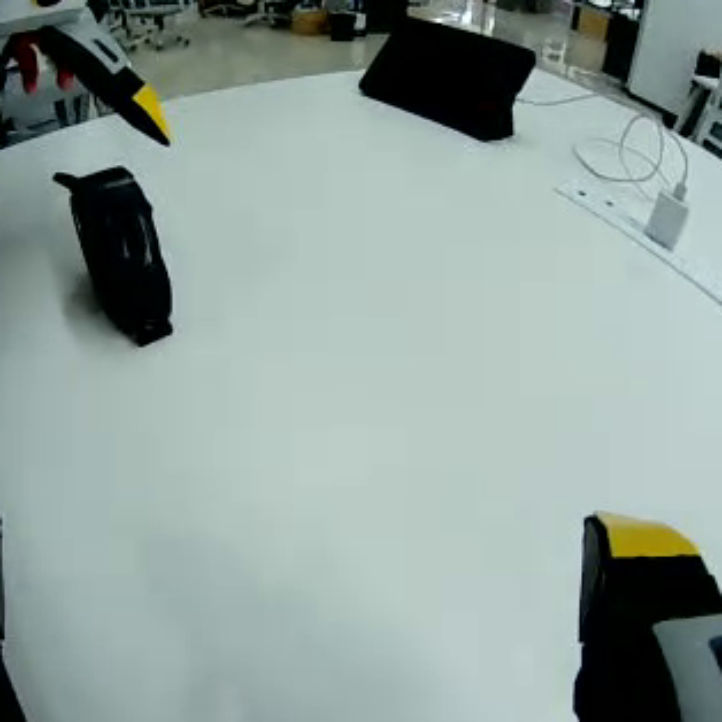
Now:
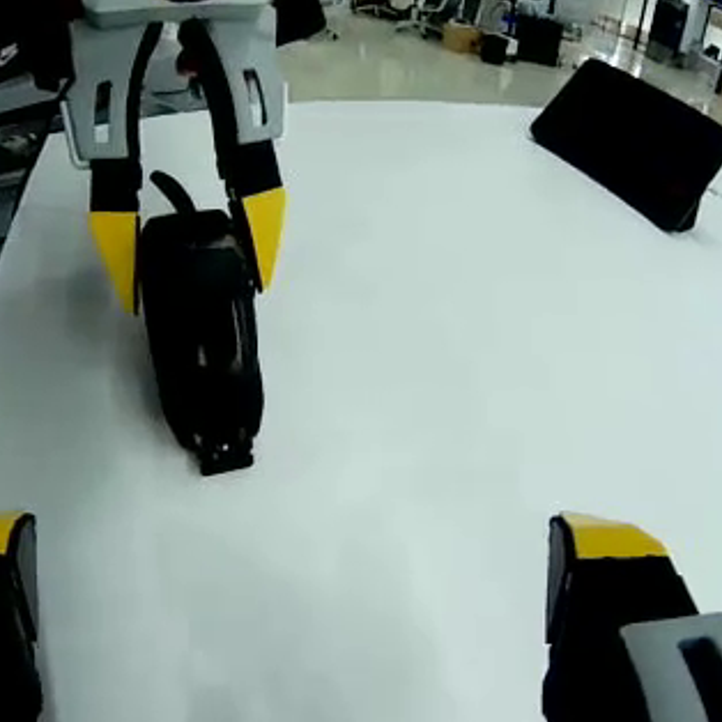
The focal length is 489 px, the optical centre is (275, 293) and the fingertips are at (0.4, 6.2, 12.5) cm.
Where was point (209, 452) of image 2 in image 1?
[140, 331]
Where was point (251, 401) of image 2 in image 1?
[163, 286]
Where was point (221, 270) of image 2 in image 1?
[127, 194]
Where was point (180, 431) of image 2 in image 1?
[116, 317]
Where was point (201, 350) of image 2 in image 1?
[124, 243]
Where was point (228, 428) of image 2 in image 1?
[150, 310]
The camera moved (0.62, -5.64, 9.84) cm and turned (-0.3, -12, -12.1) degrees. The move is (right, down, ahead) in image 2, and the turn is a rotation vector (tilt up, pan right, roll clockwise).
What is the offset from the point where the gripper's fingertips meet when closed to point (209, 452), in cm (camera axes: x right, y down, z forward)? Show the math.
Match in image 1: (140, 331)
Lens distortion: small
Corrected for the turn = (140, 331) rotated by (0.3, 12, 12.1) degrees = (241, 310)
Shift in y = 310 - 452 = -142 px
Pixels from centre = 310 - 293 = 17 px
Depth = (focal length * move down - pixels from centre * move ahead) / shift = (489 * (-5.64) - 17 * 9.84) / (-142) = (-2757.96 - 167.28) / (-142) = -2925.24 / (-142) = 20.6 cm
Right of the camera ≈ -2.9 cm
Down from the camera ≈ 7.0 cm
Offset = (right, down, depth) - fingertips = (-2.9, 7.0, 20.6) - (0.4, 6.2, 12.5) = (-3.3, 0.8, 8.1) cm
Between the fingers? no
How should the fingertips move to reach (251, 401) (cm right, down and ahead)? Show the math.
Match in image 1: (163, 286)
Lens distortion: small
Corrected for the turn = (163, 286) rotated by (0.3, 12, 12.1) degrees = (271, 272)
Shift in y = 272 - 401 = -129 px
Pixels from centre = 272 - 293 = -21 px
Depth = (focal length * move down - pixels from centre * move ahead) / shift = (489 * (-5.64) - (-21) * 9.84) / (-129) = (-2757.96 - (-206.64)) / (-129) = -2551.32 / (-129) = 19.8 cm
Right of the camera = (x - centre x) * depth / focal length = (251 - 275) * 19.8 / 489 = -1.0 cm
Down from the camera = (y - centre y) * depth / focal length = (401 - 293) * 19.8 / 489 = 4.4 cm
Offset = (right, down, depth) - fingertips = (-1.0, 4.4, 19.8) - (0.4, 6.2, 12.5) = (-1.4, -1.8, 7.3) cm
Between the fingers? no
